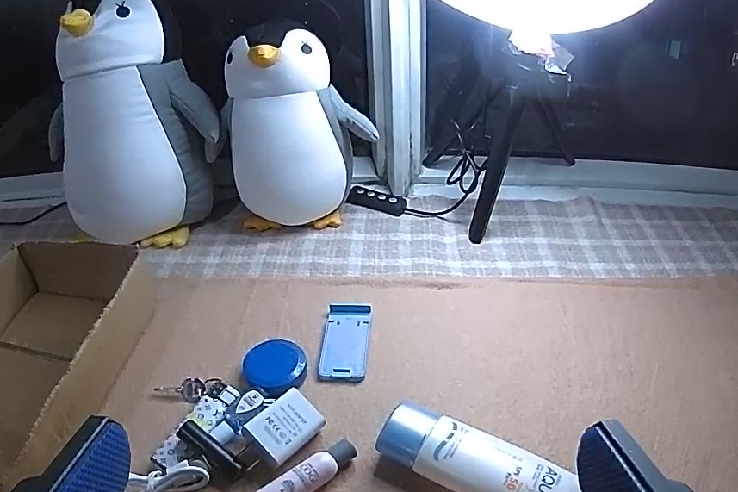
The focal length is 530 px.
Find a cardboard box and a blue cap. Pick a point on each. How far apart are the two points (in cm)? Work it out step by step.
Cardboard box: at (35, 347), depth ≈ 42.4 cm
Blue cap: at (408, 425), depth ≈ 33.0 cm
Offset in the image plane ≈ 33.0 cm
Depth offset = 42.4 - 33.0 = 9.4 cm
Total distance = √(offset in the image plane² + depth offset²) = √(33.0² + 9.4²) = 34.3 cm
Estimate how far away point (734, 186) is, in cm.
58.5
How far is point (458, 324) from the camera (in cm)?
44.0
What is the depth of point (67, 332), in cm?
44.0
